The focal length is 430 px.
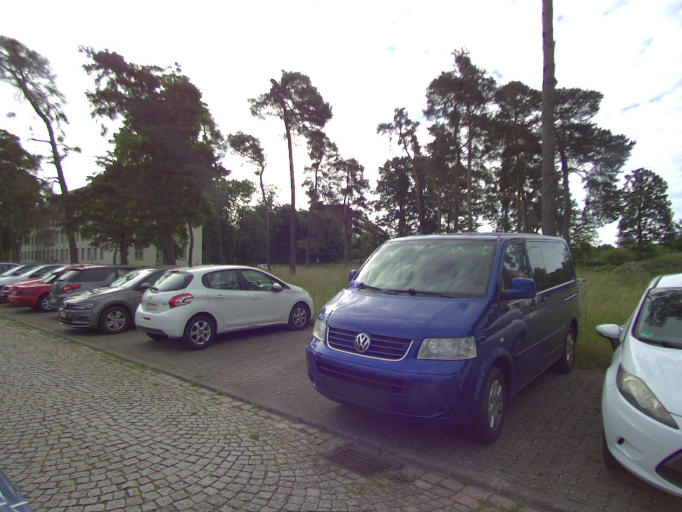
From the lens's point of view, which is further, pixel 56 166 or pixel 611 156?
pixel 611 156

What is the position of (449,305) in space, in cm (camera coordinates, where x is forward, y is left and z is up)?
(378, -95, -42)

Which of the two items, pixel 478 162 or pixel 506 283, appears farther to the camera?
pixel 478 162

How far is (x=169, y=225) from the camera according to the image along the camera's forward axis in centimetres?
2526

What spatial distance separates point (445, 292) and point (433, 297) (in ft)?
0.41

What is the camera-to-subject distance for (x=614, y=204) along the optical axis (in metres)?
40.0

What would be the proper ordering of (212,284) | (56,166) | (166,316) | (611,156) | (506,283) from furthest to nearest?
(611,156) > (56,166) > (212,284) > (166,316) > (506,283)

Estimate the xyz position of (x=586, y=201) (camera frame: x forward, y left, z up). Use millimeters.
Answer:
(43911, -24546, 5316)

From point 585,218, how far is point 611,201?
2.70m

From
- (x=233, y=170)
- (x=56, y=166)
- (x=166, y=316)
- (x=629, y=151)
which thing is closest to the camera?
(x=166, y=316)

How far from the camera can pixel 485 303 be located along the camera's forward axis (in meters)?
3.85

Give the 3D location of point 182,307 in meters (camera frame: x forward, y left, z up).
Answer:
(7.36, 2.80, -0.88)

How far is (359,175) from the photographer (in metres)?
65.2

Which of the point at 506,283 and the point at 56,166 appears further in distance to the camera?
the point at 56,166

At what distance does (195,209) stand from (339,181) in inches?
1351

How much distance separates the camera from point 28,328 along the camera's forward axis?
32.8 ft

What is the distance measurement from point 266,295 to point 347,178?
55.1 meters

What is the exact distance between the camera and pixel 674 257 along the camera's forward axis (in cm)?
5784

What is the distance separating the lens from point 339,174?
6888cm

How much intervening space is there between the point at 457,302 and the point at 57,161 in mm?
40885

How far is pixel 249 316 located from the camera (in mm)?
8385

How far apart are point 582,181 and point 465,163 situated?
1174 cm

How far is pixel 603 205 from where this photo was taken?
40.9 meters
